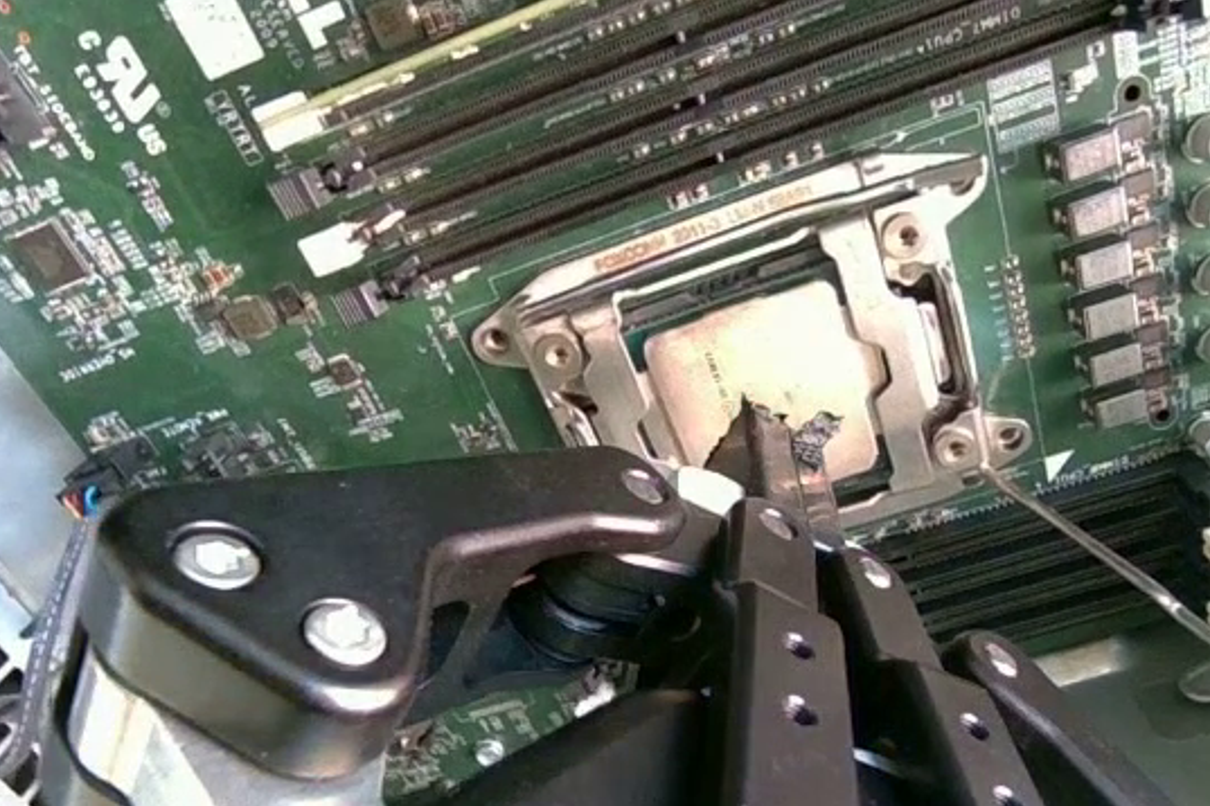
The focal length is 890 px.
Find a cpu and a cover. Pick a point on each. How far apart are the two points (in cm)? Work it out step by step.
Cpu: at (737, 361), depth ≈ 17.3 cm
Cover: at (909, 325), depth ≈ 16.9 cm
Offset in the image plane ≈ 3.3 cm
Depth offset = 17.3 − 16.9 = 0.4 cm
Straight-line distance = √(offset in the image plane² + depth offset²) = √(3.3² + 0.4²) = 3.3 cm
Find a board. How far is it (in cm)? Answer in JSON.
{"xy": [158, 370], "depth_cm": 18.2}
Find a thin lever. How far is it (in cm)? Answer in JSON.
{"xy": [1139, 577], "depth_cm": 19.9}
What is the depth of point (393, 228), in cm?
15.9
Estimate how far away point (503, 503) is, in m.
0.097
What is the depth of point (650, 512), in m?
0.109
